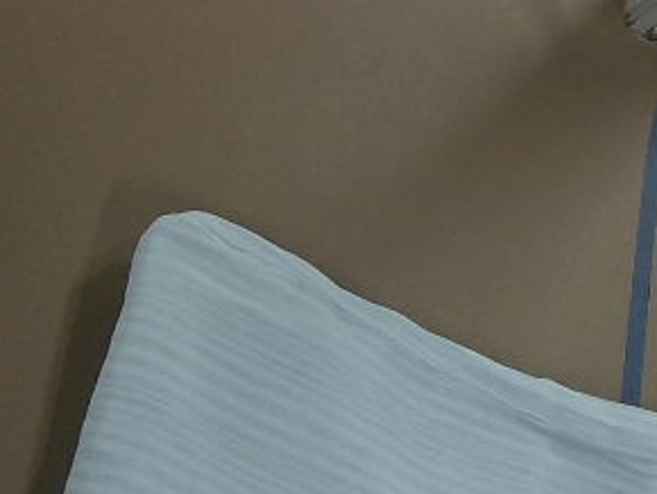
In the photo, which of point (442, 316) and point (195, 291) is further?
point (442, 316)

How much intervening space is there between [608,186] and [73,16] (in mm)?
242

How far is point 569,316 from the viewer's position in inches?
16.88

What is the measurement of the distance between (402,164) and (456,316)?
0.063m

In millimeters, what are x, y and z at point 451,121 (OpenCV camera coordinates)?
(51, -52, 433)

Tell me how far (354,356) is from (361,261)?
3.8cm

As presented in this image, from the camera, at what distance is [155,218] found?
1.157 ft

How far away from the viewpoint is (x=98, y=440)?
0.316m

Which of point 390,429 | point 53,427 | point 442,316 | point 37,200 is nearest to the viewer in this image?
point 53,427

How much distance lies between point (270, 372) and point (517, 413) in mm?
103

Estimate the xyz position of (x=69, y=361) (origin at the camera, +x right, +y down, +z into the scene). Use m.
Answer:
(-0.079, 0.035, 0.323)

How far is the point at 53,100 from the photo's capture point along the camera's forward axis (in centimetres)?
34.9

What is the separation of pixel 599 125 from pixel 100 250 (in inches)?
9.69

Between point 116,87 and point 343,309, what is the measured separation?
11.0cm

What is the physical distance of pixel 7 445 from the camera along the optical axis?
306 millimetres

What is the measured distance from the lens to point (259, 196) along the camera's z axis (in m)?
0.377

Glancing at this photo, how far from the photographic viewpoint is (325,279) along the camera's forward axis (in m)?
0.375

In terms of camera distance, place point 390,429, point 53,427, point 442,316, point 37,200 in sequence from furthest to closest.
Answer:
1. point 442,316
2. point 390,429
3. point 37,200
4. point 53,427

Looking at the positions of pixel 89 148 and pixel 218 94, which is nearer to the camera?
pixel 89 148

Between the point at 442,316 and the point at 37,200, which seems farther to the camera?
the point at 442,316

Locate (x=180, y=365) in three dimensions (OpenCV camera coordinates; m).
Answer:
(-0.047, 0.038, 0.337)

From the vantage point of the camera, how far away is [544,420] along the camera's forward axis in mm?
403

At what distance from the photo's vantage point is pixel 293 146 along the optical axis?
15.38 inches
